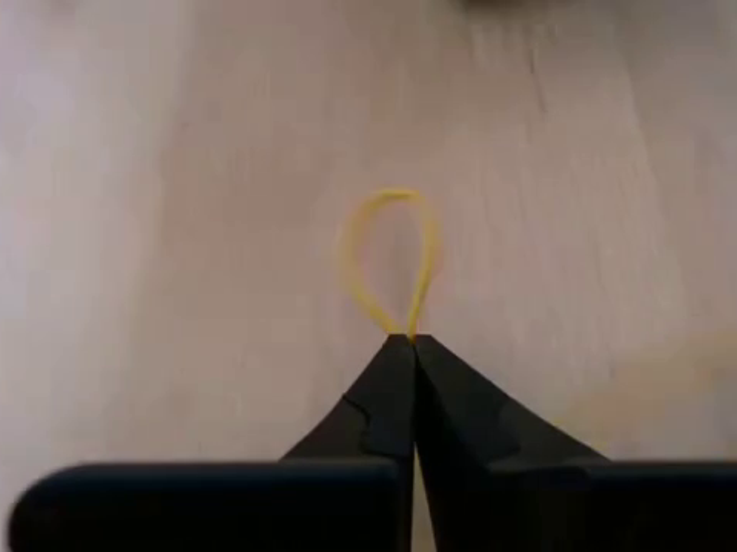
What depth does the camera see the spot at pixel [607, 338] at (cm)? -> 12.1 cm.
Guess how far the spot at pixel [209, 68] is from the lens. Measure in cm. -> 16.5 cm.
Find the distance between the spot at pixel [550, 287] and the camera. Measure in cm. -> 12.7 cm.
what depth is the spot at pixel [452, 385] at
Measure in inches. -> 3.1 in.
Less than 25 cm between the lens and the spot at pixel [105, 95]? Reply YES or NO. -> YES.
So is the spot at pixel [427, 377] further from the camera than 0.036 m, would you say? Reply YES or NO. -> YES.
